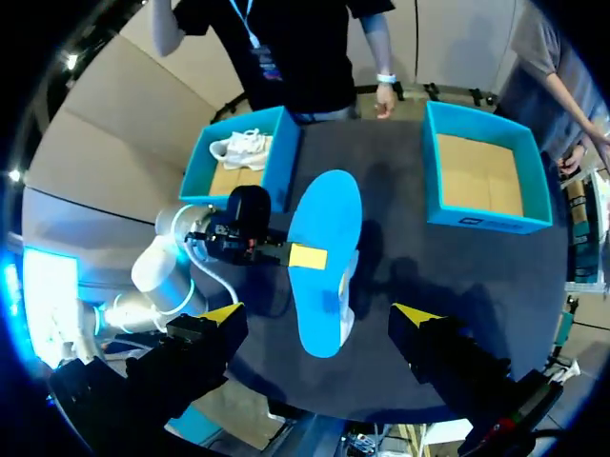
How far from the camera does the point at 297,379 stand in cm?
50.2

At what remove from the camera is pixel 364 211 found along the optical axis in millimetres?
531

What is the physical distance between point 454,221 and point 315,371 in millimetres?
564

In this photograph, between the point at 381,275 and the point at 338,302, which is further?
the point at 381,275

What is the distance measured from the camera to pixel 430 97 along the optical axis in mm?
1289

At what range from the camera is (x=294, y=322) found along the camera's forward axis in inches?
21.10

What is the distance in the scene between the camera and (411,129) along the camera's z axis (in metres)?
0.525

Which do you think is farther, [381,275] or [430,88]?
[430,88]

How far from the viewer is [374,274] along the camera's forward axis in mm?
498

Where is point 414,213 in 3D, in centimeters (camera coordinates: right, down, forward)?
(25.4, -5.4, 49.1)

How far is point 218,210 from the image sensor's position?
0.293 m

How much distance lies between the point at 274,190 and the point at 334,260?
36.1 cm

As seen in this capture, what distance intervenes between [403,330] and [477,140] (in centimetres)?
68.2

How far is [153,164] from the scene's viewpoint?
1.300 metres

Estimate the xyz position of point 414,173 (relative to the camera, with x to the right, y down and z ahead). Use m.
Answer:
(0.270, -0.171, 0.506)

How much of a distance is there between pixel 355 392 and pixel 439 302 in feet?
1.170

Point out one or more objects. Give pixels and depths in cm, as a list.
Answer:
- insole [335,219]: 23.6 cm

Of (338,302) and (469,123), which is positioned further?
(469,123)
